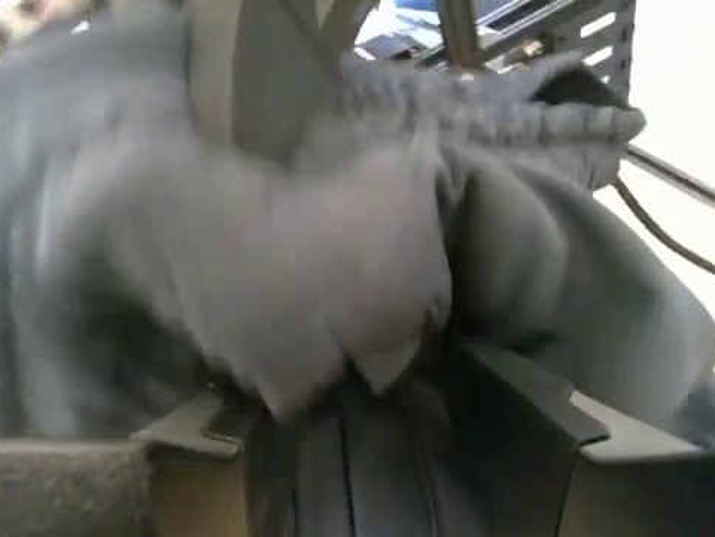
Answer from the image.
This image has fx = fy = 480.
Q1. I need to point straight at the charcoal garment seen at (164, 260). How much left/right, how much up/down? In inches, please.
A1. 1.4 left; 1.2 up

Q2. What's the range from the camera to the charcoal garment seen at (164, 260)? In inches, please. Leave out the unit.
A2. 3.1

